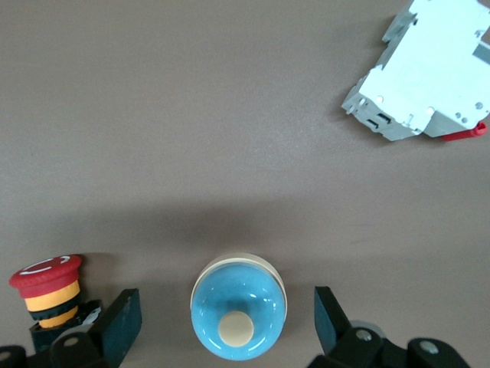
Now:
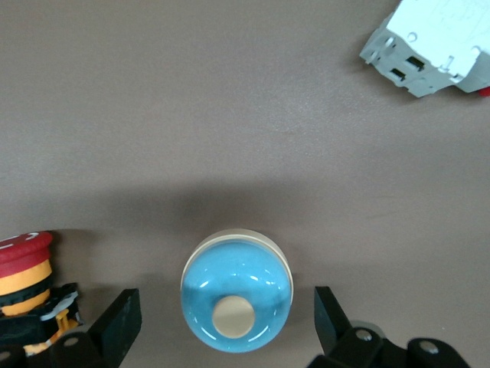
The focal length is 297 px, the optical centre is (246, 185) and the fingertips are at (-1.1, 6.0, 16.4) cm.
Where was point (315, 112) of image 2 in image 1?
[304, 153]
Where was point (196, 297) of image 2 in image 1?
[204, 312]
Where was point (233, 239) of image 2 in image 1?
[235, 262]
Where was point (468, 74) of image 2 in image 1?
[427, 127]
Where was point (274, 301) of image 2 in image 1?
[270, 316]
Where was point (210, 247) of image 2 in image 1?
[216, 269]
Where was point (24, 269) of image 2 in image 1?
[59, 288]
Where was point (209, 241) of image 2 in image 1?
[215, 263]
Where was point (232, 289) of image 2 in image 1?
[234, 305]
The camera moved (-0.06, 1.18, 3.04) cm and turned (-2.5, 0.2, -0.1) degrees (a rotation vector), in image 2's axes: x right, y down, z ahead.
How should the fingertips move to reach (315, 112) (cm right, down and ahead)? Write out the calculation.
Match in image 1: (304, 153)
Lens distortion: small
Corrected for the turn = (304, 153) rotated by (2.5, -0.2, 0.1) degrees = (303, 140)
Disparity in y = 140 - 112 = 28 px
Pixels from centre = 140 - 185 = -45 px
Depth = (focal length × move down - pixels from centre × move ahead) / disparity = (297 × 1.18 - (-45) × 3.04) / 28 = (350.46 - (-136.8)) / 28 = 487.26 / 28 = 17.4 cm
Right of the camera = (x - centre x) × depth / focal length = (315 - 246) × 17.4 / 297 = 4.0 cm
Down from the camera = (y - centre y) × depth / focal length = (112 - 185) × 17.4 / 297 = -4.3 cm
From the fingertips = (right, down, depth) - fingertips = (4.0, -4.3, 17.4) - (-1.1, 6.0, 16.4) = (5.1, -10.3, 1.0) cm
Between the fingers? no
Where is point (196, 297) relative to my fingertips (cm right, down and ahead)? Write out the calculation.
Match in image 1: (204, 312)
Lens distortion: small
Corrected for the turn = (204, 312) rotated by (2.5, -0.2, 0.1) degrees = (203, 297)
Disparity in x = 203 - 196 = 7 px, too small to triangulate
Depth ≈ 14.5 cm
Right of the camera = (x - centre x) × depth / focal length = (196 - 246) × 14.5 / 297 = -2.4 cm
Down from the camera = (y - centre y) × depth / focal length = (297 - 185) × 14.5 / 297 = 5.5 cm
From the fingertips = (right, down, depth) - fingertips = (-2.4, 5.5, 14.5) - (-1.1, 6.0, 16.4) = (-1.3, -0.5, -1.9) cm
Between the fingers? yes
